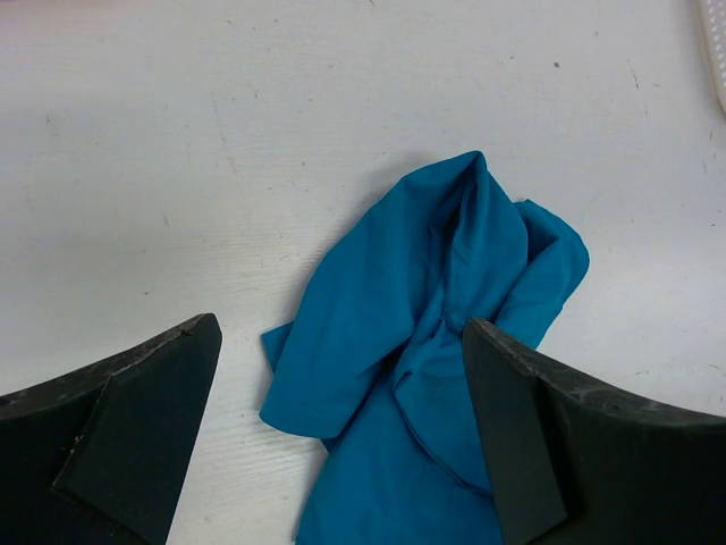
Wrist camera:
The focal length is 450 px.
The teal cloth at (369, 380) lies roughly 17.0 cm from the fingertips.
